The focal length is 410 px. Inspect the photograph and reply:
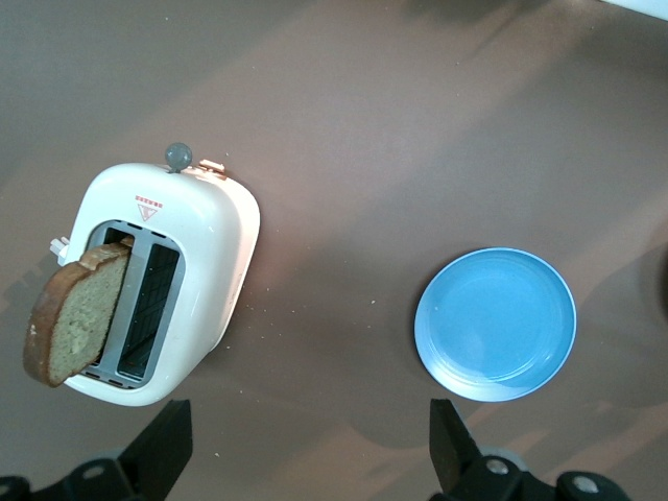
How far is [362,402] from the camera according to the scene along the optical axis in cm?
54.6

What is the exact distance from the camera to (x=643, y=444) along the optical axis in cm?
55.0

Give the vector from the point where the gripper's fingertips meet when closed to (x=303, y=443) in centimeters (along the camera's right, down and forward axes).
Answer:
(-3.7, 19.8, 39.2)

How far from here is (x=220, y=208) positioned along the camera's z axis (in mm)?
362

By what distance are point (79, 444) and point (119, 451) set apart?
57mm

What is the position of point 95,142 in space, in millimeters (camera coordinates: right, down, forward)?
(-299, -139, 496)

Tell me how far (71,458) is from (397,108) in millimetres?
650

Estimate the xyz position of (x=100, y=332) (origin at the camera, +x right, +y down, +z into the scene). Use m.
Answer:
(-0.211, 0.069, 0.357)

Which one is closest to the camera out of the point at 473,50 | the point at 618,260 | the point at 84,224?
the point at 84,224

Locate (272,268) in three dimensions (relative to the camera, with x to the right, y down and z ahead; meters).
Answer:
(-0.083, 0.018, 0.518)

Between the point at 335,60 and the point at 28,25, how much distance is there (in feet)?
1.199

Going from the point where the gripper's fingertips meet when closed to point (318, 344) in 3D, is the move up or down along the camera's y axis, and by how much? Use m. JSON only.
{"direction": "down", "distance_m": 0.056}

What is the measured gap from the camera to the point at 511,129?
487mm

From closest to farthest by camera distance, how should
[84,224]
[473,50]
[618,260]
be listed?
[84,224] → [473,50] → [618,260]

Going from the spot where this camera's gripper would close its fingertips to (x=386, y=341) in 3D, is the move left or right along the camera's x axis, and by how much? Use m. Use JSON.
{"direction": "right", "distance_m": 0.075}

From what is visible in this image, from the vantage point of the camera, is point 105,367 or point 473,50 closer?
point 105,367

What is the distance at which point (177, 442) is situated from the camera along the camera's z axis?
0.453ft

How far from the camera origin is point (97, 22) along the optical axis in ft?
1.559

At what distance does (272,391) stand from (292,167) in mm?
298

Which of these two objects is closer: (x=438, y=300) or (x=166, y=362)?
(x=166, y=362)

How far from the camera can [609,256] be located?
510mm

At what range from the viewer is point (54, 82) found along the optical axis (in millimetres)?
486

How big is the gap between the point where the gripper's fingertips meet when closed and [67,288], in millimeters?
228

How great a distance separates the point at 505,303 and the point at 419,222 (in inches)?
5.99

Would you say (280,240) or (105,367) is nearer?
(105,367)

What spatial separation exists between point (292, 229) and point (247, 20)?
25.1 cm

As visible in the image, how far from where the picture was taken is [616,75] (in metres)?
0.476
